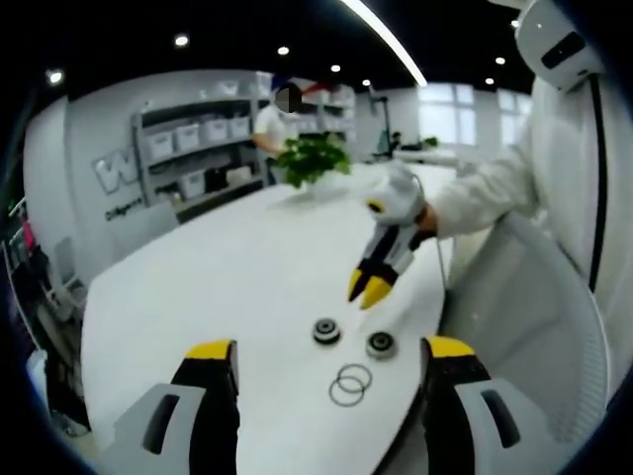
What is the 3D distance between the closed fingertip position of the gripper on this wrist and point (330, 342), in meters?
0.187

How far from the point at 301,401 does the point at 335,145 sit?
916mm

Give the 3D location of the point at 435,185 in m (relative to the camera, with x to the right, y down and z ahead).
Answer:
(0.614, -0.320, 1.015)

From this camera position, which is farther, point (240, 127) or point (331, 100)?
point (331, 100)

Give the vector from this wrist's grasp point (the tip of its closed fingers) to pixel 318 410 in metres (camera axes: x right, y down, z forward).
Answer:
(-0.010, 0.141, 0.079)

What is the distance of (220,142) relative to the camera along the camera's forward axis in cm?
188.8

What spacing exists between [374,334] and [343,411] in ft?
0.376

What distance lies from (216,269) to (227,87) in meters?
2.443

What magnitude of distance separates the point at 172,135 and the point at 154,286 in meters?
1.954

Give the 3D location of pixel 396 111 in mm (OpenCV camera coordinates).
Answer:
(1771, -3262, 4242)

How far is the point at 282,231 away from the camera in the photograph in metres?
0.687

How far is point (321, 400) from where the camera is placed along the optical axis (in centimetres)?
20.6

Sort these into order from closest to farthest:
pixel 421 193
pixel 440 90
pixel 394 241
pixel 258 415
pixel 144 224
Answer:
pixel 258 415
pixel 421 193
pixel 394 241
pixel 144 224
pixel 440 90

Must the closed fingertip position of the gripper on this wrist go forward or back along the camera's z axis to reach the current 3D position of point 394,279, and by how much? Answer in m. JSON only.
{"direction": "forward", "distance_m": 0.147}

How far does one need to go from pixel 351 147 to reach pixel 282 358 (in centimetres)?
467.2

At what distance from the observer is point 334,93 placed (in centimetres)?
354.0

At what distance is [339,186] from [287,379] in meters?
1.063

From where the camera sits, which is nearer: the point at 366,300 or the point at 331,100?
the point at 366,300

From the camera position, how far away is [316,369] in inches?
9.77

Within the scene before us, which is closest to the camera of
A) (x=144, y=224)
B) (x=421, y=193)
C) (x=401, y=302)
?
(x=421, y=193)

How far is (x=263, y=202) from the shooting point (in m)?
1.060

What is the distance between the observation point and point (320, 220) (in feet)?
2.396

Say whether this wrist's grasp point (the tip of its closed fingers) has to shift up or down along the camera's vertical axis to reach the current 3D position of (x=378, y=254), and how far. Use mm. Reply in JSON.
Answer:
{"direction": "up", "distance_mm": 42}

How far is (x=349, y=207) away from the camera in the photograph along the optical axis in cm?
82.1

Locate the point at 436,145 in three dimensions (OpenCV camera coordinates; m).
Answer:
(2.219, -1.928, 3.415)

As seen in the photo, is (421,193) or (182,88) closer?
(421,193)

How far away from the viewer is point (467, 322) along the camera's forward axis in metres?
0.245
